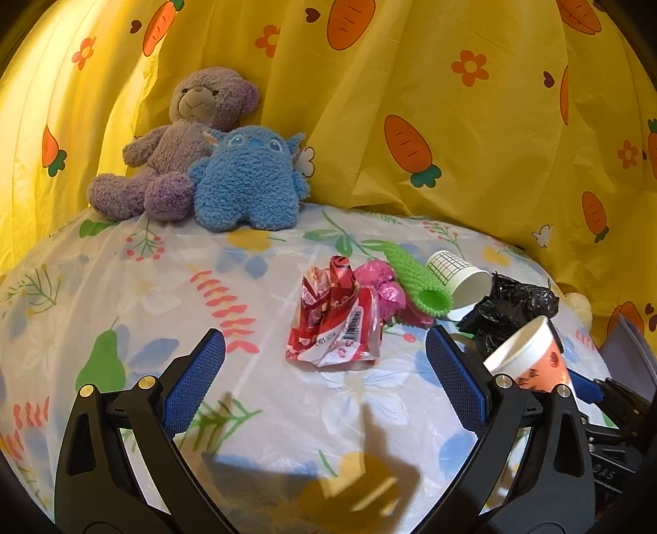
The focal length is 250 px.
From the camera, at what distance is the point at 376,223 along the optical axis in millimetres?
429

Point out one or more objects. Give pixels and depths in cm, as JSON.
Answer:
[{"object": "purple teddy bear", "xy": [181, 139], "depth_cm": 38.1}, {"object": "red wrapper", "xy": [337, 325], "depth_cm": 17.3}, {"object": "floral bed sheet", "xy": [123, 295], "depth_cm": 20.3}, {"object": "blue plush toy", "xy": [246, 176], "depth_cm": 34.0}, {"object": "yellow carrot-print curtain", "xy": [452, 143], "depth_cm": 40.2}]

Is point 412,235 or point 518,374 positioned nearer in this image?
point 518,374

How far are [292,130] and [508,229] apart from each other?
479 millimetres

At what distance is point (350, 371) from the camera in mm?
194

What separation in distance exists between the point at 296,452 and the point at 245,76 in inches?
23.94

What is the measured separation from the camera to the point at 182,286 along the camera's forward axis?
0.240 metres

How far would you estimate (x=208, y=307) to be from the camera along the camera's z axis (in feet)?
0.738

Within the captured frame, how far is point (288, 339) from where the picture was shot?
0.649 ft

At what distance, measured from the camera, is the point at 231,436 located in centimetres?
12.9

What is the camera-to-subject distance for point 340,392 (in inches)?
6.91

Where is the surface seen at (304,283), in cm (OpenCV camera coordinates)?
(-1.6, 1.6, 18.9)

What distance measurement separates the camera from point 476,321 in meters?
0.210

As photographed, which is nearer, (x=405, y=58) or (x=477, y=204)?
(x=405, y=58)

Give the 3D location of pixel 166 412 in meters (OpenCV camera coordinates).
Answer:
(-0.050, 0.048, 0.056)

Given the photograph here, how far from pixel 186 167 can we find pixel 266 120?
17.6cm

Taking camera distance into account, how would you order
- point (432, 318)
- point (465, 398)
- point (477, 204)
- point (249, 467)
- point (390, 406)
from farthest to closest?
point (477, 204) > point (432, 318) > point (390, 406) > point (249, 467) > point (465, 398)

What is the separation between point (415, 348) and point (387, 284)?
0.229ft
